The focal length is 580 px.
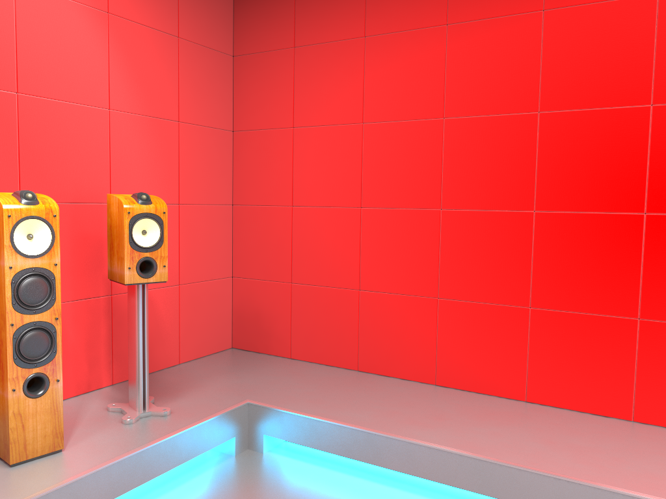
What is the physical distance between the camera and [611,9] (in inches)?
107

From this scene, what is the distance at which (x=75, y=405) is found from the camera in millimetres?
2865

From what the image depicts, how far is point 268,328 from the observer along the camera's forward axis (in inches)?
152

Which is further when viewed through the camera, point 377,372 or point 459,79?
point 377,372

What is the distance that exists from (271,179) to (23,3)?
167cm

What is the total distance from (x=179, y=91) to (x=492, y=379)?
2465 millimetres

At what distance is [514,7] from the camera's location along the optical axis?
2.94 meters

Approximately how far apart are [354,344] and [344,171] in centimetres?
106

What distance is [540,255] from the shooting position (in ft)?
9.67

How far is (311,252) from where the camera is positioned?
366 centimetres

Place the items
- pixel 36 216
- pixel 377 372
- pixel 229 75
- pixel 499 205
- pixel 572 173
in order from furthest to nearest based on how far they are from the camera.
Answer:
pixel 229 75 > pixel 377 372 > pixel 499 205 > pixel 572 173 > pixel 36 216

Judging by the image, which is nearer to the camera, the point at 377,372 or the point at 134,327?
the point at 134,327

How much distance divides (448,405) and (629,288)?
41.1 inches

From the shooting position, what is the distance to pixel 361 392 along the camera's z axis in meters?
3.14

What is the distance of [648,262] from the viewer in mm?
2699

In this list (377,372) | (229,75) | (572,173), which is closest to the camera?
(572,173)

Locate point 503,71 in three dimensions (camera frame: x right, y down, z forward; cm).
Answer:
(88, -92, 299)

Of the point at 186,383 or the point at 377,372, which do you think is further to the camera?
the point at 377,372

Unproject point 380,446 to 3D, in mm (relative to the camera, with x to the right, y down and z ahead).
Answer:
(211, 882, 2577)

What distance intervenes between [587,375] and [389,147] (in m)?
1.61

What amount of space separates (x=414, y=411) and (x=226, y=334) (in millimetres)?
1615

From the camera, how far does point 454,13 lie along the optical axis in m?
3.10

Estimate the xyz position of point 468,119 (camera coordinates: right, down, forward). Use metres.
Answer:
(0.73, -0.70, 3.09)
